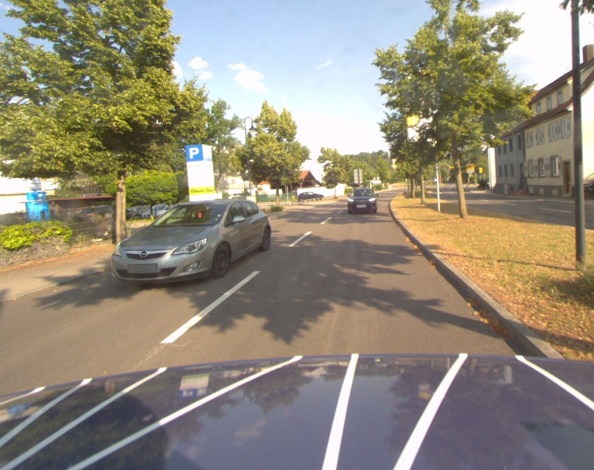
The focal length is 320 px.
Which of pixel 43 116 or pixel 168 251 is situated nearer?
pixel 168 251

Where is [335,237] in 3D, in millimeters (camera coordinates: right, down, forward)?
(1416, 89, 11329)

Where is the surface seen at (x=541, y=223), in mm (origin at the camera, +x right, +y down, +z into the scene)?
(9515, -379, 11058)

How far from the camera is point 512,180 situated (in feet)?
109

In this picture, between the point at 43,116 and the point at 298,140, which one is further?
the point at 298,140

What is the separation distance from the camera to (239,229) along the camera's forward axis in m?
7.11

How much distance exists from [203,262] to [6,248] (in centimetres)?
546

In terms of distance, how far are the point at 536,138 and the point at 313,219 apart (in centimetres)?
2450

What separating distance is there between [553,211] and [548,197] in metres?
13.1

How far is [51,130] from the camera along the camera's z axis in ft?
28.6

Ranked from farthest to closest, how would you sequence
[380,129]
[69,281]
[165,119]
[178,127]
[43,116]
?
[380,129] → [178,127] → [165,119] → [43,116] → [69,281]

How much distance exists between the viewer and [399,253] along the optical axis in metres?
8.00

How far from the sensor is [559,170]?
22.6 m

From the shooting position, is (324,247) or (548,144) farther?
(548,144)

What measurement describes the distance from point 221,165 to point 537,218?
71833mm

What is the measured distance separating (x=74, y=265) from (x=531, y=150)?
115 feet

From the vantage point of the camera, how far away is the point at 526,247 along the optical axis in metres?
6.71

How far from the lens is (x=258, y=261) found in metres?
8.28

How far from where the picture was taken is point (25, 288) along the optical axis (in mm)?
7277

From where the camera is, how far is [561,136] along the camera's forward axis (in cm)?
2168

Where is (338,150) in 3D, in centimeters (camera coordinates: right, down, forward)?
(639, -1275, 4718)

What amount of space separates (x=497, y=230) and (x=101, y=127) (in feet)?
38.7

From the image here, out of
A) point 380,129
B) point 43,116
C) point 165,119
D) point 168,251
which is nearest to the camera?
point 168,251
